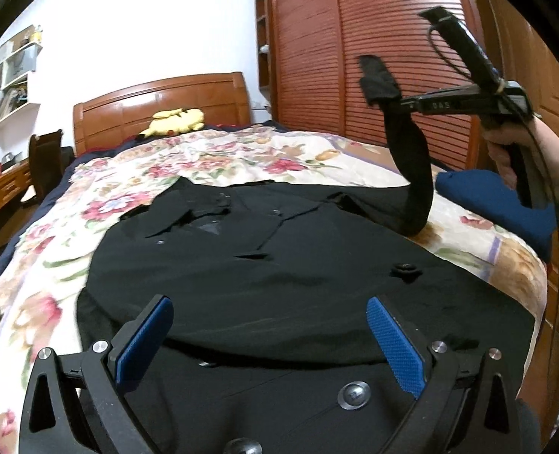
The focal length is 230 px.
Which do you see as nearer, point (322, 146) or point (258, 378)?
point (258, 378)

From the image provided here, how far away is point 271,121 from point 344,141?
3.008 feet

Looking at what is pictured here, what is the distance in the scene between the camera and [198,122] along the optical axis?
1.41 m

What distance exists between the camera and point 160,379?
0.15 metres

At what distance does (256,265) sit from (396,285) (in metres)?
0.17

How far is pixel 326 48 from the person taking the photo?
37.94 inches

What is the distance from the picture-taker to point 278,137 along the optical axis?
1.02 m

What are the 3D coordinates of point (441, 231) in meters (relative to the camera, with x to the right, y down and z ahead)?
(0.304, 0.005, 0.362)

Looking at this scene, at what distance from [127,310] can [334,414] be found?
0.22 meters

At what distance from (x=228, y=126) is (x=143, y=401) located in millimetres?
1696

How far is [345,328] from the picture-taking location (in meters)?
0.18

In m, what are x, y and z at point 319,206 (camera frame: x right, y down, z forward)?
(0.074, -0.038, 0.422)

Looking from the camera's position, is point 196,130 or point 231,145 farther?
point 196,130

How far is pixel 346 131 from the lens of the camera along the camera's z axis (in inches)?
41.94

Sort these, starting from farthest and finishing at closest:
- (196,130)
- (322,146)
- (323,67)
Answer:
(196,130), (323,67), (322,146)

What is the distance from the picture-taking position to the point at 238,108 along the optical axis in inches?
66.96

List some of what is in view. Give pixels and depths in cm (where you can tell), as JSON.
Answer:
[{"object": "floral bedspread", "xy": [42, 274]}, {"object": "blue cushion", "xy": [494, 210]}, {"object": "slatted wardrobe", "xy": [388, 55], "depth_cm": 69.1}, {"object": "wooden headboard", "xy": [162, 100], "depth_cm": 139.7}]

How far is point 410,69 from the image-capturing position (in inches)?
25.38
